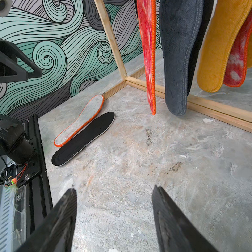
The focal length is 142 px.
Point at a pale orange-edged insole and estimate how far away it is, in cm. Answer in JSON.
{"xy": [81, 120], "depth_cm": 53.9}
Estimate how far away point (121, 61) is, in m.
0.546
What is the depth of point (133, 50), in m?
0.862
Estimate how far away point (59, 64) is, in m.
0.703
